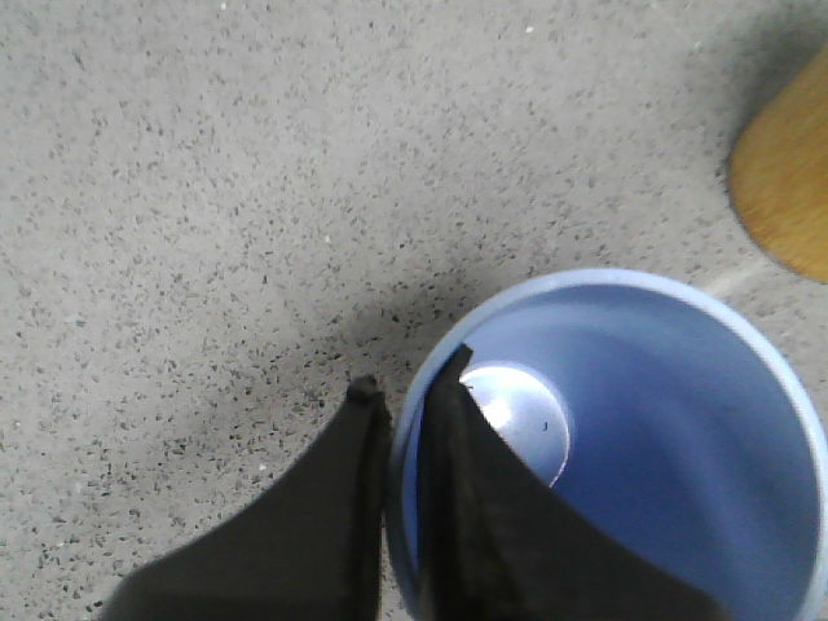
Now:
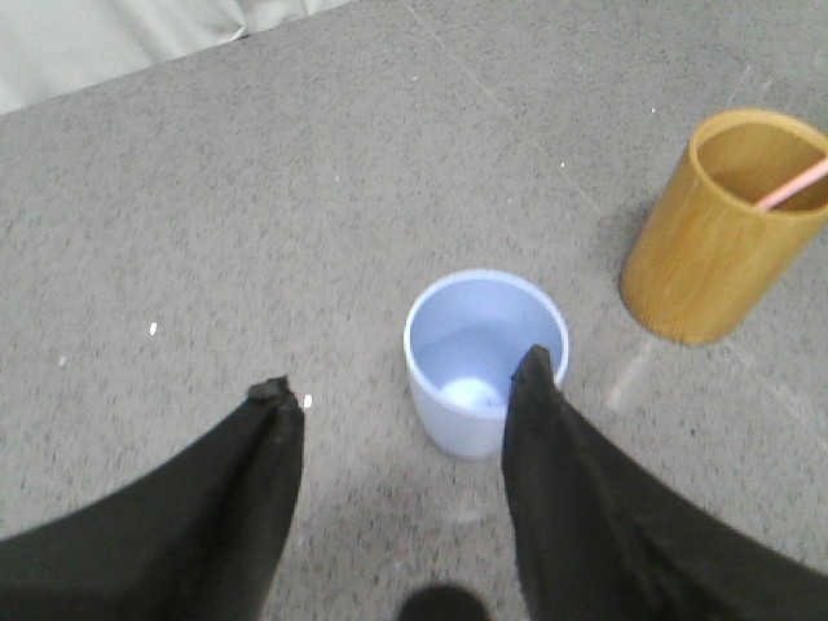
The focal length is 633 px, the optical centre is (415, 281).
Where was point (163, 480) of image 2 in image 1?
on the gripper
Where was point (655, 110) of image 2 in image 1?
out of view
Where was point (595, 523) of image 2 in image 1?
on the gripper
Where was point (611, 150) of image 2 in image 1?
out of view
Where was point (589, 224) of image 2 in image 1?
[670, 65]
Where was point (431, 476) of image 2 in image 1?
hidden
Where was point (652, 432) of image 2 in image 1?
hidden
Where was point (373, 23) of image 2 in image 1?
out of view
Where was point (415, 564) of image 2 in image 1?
out of view
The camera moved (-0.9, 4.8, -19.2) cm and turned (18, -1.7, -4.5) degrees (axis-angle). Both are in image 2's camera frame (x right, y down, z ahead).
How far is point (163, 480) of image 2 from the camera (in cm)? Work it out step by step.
In image 1: it moves with the camera, so can't triangulate
Estimated depth ≈ 8.0 cm
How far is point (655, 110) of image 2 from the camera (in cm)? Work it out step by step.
In image 1: out of view, so can't triangulate
Estimated depth ≈ 54.6 cm
